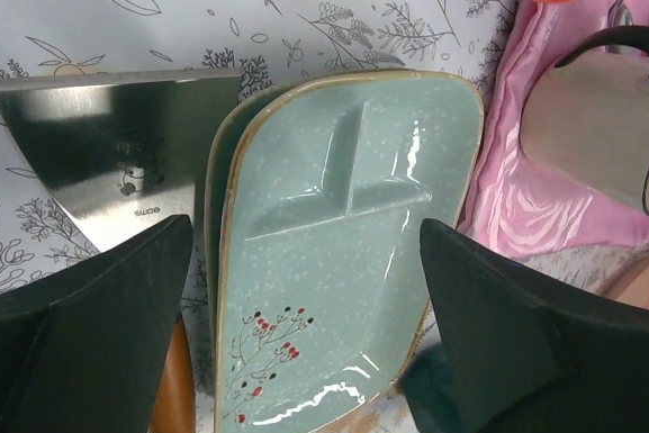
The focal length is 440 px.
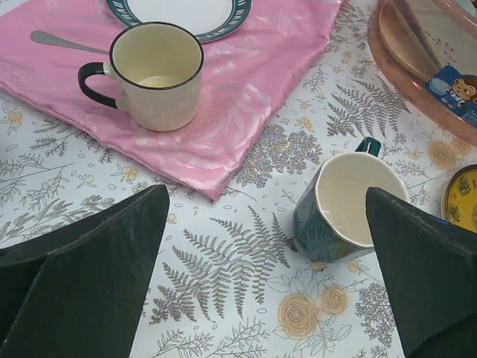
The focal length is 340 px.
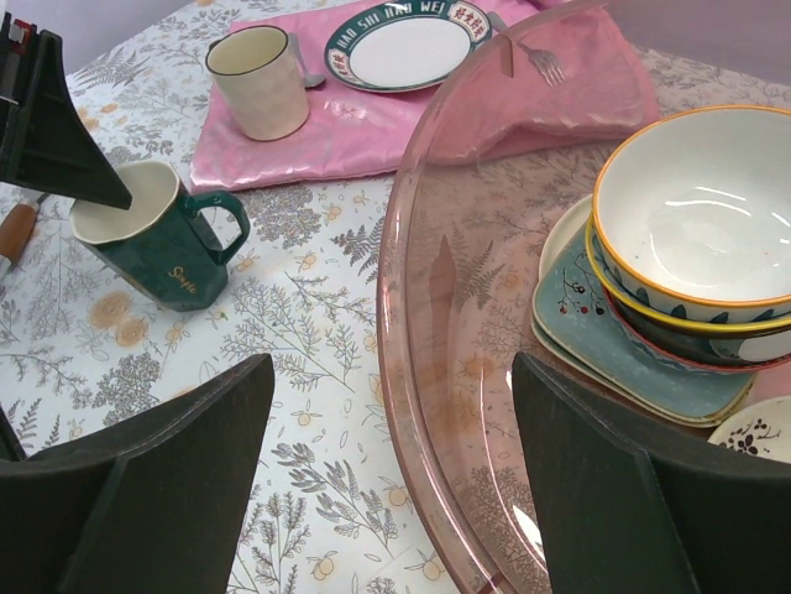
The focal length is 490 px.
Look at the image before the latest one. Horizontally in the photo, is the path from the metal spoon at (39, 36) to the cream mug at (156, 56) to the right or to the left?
right
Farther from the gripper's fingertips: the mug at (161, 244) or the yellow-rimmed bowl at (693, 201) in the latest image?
mug
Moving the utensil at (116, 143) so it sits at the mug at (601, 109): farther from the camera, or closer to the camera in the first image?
farther
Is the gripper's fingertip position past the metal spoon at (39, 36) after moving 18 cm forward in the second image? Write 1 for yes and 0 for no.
0
